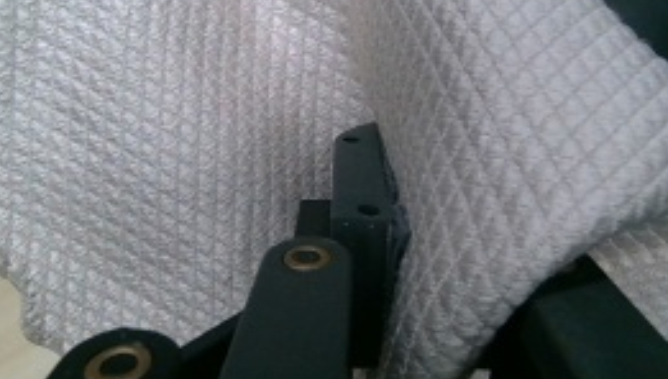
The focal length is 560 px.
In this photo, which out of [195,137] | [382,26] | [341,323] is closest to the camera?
[341,323]

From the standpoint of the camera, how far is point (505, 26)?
0.272 feet

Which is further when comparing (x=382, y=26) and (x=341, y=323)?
(x=382, y=26)

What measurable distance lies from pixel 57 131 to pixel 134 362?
0.077 metres

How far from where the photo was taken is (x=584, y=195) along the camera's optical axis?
0.070 m

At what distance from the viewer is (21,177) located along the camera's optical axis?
0.395 ft

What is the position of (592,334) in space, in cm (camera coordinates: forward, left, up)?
(6.2, -2.9, -1.6)

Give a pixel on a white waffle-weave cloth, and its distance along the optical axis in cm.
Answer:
(231,83), 13.0 cm

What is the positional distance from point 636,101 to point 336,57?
0.068 m

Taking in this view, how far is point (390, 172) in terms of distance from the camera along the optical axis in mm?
97

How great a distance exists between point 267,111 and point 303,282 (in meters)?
0.069

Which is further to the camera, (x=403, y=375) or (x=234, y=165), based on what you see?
(x=234, y=165)

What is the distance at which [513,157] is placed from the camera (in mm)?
75

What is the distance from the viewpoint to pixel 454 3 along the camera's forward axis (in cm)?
8.7

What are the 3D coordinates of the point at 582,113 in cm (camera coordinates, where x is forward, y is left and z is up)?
(7.5, -3.4, 1.0)

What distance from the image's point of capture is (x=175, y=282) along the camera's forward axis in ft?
0.440

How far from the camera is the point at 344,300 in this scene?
67 millimetres

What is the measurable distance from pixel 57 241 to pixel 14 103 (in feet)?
0.103
